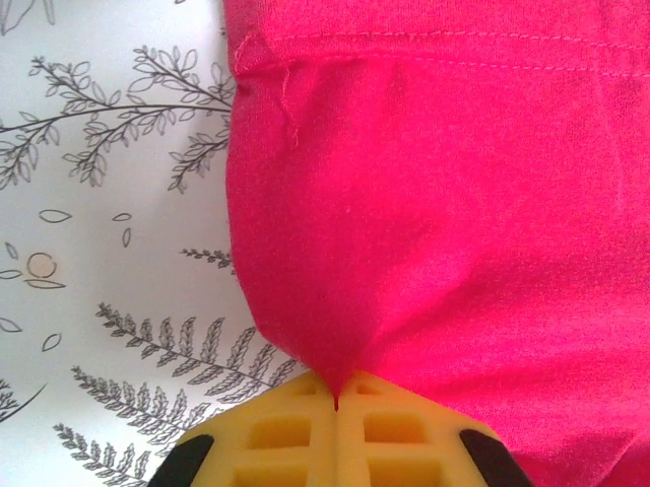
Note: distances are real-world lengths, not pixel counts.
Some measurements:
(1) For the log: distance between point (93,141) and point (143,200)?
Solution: 20 mm
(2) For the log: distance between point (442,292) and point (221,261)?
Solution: 61 mm
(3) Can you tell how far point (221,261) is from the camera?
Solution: 109 mm
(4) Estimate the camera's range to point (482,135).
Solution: 107 mm
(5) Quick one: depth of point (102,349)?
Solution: 111 mm
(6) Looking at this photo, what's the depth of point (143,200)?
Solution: 107 mm
